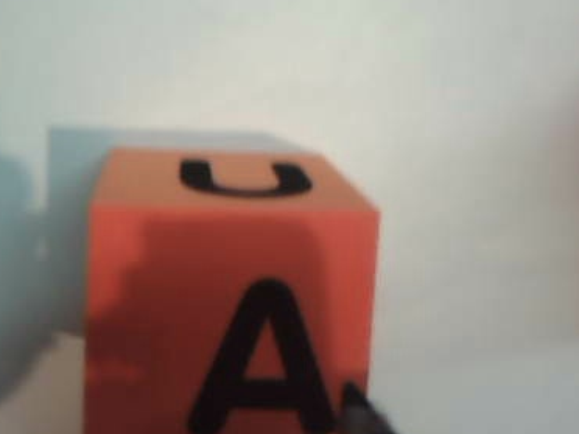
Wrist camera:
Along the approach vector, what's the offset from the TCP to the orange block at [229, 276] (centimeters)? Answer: 3.1 cm
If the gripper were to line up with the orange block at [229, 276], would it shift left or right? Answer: right
